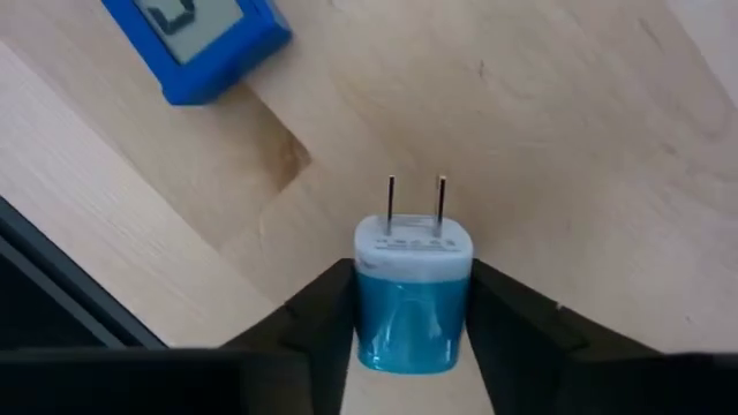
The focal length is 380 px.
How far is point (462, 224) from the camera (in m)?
0.109
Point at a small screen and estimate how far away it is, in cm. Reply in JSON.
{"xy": [197, 36], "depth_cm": 8.8}
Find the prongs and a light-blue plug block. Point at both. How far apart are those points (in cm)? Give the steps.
Prongs: at (441, 201), depth ≈ 10.5 cm
Light-blue plug block: at (414, 311), depth ≈ 8.7 cm
Gap in the image plane ≈ 2.8 cm
Depth gap = 10.5 − 8.7 = 1.8 cm
Total distance = √(gap in the image plane² + depth gap²) = √(2.8² + 1.8²) = 3.3 cm
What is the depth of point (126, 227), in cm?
12.1
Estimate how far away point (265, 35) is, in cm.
8.8
